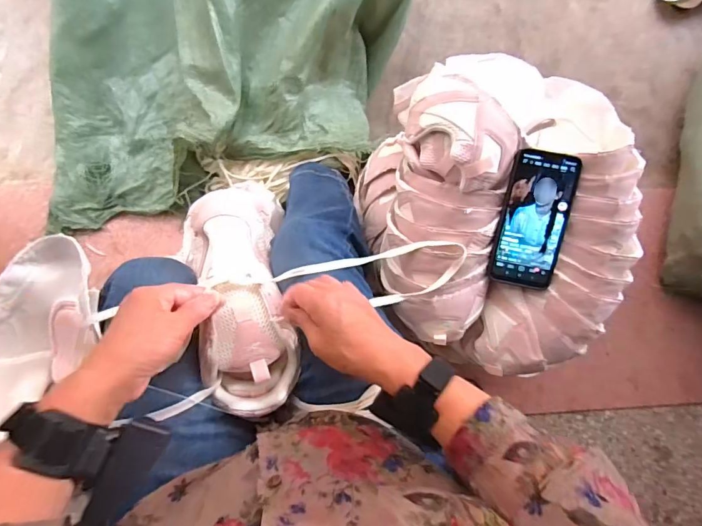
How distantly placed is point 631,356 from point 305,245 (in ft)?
2.794

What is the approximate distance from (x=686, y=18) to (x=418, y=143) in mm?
1161

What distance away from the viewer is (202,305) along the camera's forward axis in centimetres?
38.3

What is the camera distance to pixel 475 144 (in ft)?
1.541

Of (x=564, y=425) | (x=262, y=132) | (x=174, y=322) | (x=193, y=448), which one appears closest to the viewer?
(x=174, y=322)

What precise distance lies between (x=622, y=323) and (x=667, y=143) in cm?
48.2

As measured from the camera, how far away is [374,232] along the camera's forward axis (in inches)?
27.89

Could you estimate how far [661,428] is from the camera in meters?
0.959

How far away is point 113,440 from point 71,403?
4.1 cm

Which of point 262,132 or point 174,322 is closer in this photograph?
point 174,322

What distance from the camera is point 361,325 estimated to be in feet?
1.202

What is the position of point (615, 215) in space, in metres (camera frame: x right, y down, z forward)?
(0.320, -0.057, 0.507)

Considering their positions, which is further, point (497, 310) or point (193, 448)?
point (497, 310)

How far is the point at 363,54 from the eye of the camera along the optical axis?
859 millimetres

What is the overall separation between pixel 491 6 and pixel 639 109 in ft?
1.516

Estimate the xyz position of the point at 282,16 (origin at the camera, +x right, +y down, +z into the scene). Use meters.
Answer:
(-0.121, -0.441, 0.766)

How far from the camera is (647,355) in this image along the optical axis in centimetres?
94.7

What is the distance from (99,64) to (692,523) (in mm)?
1532

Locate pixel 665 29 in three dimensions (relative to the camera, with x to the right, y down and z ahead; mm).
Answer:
(855, -634, 1133)

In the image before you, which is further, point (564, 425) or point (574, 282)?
point (564, 425)

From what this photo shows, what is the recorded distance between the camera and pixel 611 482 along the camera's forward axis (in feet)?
0.925

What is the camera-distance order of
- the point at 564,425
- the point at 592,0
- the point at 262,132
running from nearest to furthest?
the point at 262,132 < the point at 564,425 < the point at 592,0

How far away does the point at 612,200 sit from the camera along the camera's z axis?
50.6 cm
